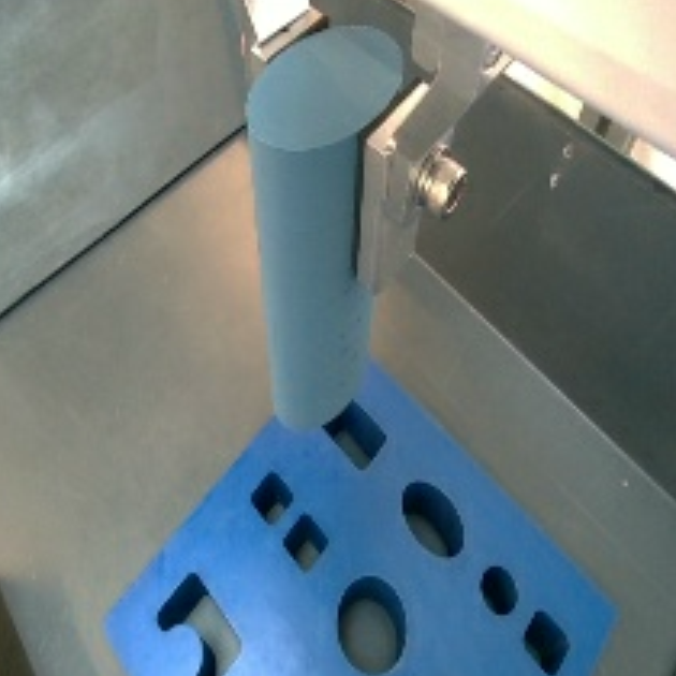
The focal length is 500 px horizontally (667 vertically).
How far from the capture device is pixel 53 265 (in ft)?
1.583

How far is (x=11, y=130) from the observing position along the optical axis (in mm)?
410

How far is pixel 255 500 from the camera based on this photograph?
13.95 inches

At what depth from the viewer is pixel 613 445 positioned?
421 mm

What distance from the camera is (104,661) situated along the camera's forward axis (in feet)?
1.121

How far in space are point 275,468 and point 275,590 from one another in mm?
62

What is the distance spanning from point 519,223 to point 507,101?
75mm

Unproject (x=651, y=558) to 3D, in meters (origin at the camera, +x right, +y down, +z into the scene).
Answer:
(0.232, 0.122, 0.385)

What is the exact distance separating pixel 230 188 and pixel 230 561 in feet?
1.042

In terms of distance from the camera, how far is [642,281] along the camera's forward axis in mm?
365

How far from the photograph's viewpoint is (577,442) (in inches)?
16.64

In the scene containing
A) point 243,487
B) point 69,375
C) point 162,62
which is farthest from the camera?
point 162,62

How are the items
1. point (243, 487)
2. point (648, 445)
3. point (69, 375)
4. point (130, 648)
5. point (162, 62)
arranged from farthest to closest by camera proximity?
point (162, 62) > point (69, 375) > point (648, 445) > point (243, 487) > point (130, 648)

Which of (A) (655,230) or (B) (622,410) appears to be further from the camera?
(B) (622,410)

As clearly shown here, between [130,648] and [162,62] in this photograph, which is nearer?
[130,648]

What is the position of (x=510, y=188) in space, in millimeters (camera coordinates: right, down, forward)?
(140, -92, 416)

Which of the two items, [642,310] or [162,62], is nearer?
[642,310]

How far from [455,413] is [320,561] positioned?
16.3cm

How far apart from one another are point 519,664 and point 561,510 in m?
0.120

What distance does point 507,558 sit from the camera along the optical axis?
333mm

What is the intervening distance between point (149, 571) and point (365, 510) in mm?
145

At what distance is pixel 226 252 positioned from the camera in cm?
50.0

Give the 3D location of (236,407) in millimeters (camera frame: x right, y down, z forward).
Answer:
(-87, 44, 427)
